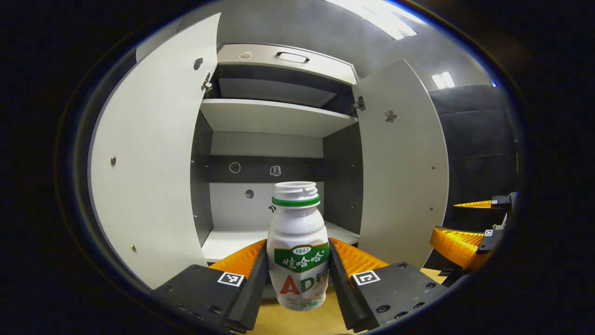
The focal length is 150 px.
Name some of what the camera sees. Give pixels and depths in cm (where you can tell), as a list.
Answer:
- handle (291, 56): 36.8 cm
- wooden tabletop (297, 321)
- white bottle (297, 232): 10.0 cm
- open cabinet (274, 116): 43.6 cm

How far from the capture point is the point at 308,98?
589 millimetres

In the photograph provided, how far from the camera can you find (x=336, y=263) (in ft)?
0.302

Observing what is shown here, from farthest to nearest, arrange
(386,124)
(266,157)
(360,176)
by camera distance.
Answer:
1. (266,157)
2. (360,176)
3. (386,124)

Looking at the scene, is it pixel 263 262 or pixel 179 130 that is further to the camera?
pixel 179 130

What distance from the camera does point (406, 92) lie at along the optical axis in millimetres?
244

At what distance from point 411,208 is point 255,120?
540 millimetres

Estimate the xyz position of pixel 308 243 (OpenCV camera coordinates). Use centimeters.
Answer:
(0.9, 6.2, 9.8)

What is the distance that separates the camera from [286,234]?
0.101 metres

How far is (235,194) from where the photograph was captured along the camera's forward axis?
54.7 cm

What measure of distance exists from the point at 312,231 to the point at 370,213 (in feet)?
1.183

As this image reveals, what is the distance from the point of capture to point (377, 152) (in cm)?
36.9

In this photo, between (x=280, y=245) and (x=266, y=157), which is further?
(x=266, y=157)

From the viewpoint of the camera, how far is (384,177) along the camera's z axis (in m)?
0.345

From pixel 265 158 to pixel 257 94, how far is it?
317mm

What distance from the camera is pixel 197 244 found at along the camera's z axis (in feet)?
0.812

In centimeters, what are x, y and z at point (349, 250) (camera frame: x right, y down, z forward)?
(4.8, 8.2, 11.1)

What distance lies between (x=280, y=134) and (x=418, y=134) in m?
0.523
